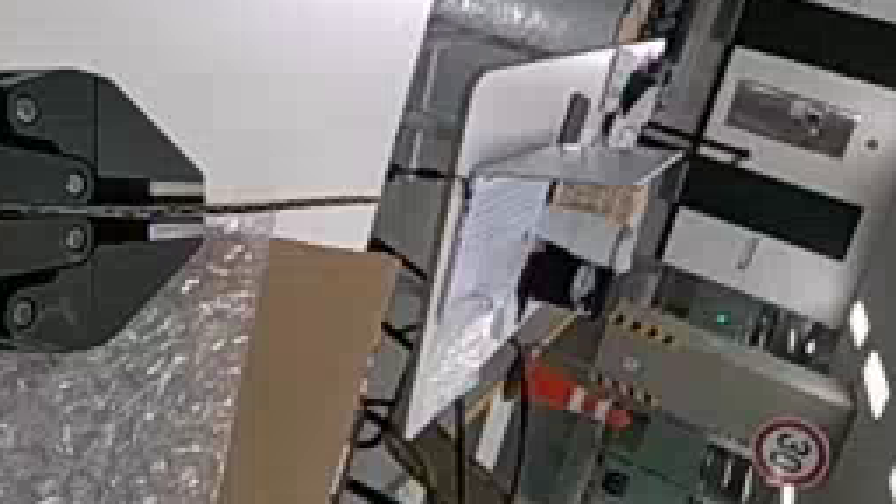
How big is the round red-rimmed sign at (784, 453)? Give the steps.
Real span ≈ 42.8 cm
Edge pixels: (757, 453), (831, 453)
Apparent span = 831 - 757 = 74 px
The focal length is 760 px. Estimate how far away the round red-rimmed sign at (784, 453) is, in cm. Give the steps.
Depth = focal length × real span / apparent span = 760 × 42.8 / 74 = 439.6 cm
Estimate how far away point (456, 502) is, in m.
1.922
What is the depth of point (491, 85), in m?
1.030
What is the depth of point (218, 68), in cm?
39.3
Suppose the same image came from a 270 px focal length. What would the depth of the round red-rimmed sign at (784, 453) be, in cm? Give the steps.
Depth = focal length × real span / apparent span = 270 × 42.8 / 74 = 156.2 cm
